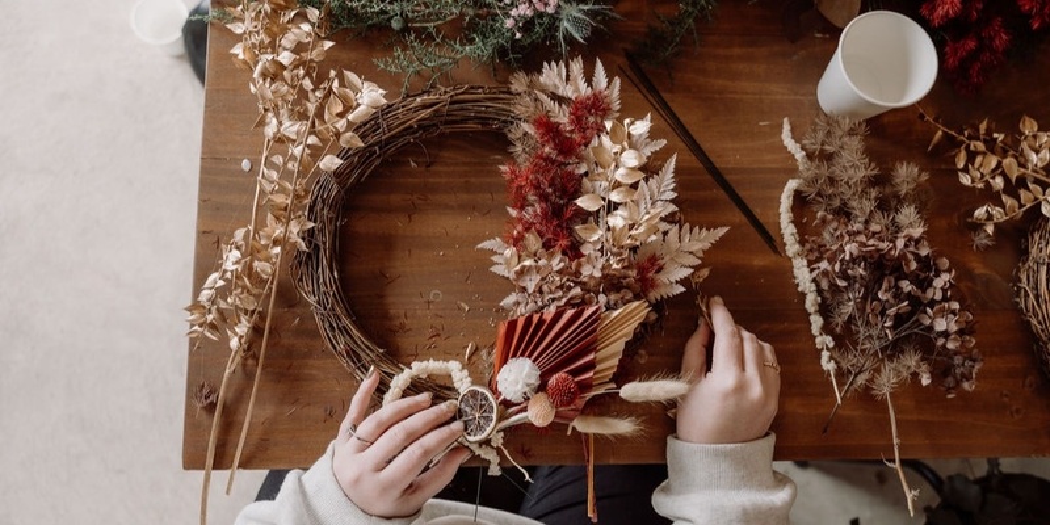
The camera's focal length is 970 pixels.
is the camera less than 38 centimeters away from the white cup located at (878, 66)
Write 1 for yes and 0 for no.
0
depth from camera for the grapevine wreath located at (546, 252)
79.3 centimeters.
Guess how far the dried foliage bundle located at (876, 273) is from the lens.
81.9 centimeters.
